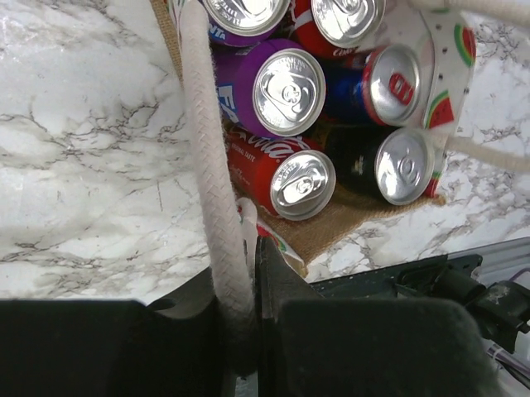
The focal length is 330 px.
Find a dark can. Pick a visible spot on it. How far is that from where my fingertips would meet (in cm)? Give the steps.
Where the fingertips would meet: at (252, 243), depth ≈ 14.9 cm
Dark can: at (383, 163), depth ≈ 23.2 cm
Forward = object depth - fingertip depth = 23.2 - 14.9 = 8.3 cm
Right of the fingertips ≈ 9.0 cm
Down from the fingertips ≈ -4.7 cm
Distance = sqrt(forward^2 + right^2 + down^2) = sqrt(8.3^2 + 9.0^2 + (-4.7)^2) = 13.1 cm
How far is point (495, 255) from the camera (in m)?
0.612
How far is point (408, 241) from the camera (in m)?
0.492
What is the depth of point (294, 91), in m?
0.206
